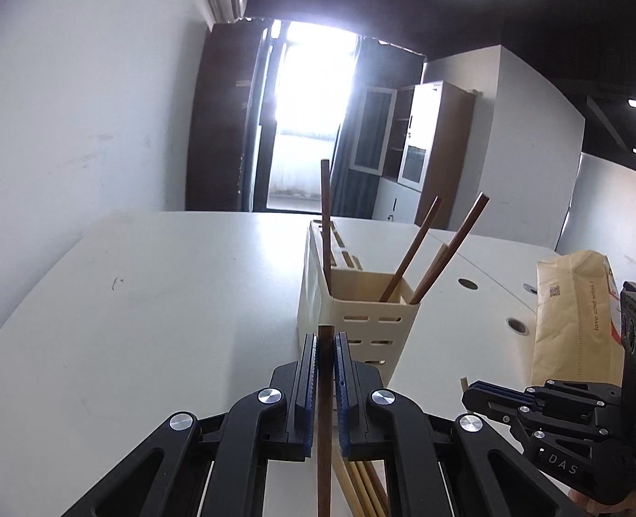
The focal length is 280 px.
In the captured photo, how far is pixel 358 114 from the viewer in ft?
8.99

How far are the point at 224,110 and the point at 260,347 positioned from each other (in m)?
1.98

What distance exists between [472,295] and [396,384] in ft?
1.27

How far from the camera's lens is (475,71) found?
1.84m

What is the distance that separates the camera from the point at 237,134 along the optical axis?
6.265 ft

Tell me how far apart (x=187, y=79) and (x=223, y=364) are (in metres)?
1.87

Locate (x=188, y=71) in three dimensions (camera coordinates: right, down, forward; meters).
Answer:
(-0.850, -1.233, 1.423)

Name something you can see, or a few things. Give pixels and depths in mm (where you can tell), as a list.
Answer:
- white table (159, 316): 387 mm
- tan paper bag (575, 320)
- dark brown chopstick (324, 454)
- cream slotted utensil holder (358, 320): 207 mm

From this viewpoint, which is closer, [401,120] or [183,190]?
[183,190]

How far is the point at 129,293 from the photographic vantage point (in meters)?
0.42

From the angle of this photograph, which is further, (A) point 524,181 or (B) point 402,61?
(B) point 402,61

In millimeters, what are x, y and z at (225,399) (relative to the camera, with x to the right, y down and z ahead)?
(-106, 158, 281)

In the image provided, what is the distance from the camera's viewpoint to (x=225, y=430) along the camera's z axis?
0.195ft

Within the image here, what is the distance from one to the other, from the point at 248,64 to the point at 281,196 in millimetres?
1730

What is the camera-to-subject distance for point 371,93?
8.531 ft

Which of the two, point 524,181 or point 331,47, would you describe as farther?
point 331,47

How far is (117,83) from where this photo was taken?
651mm

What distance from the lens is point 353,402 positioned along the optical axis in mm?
76
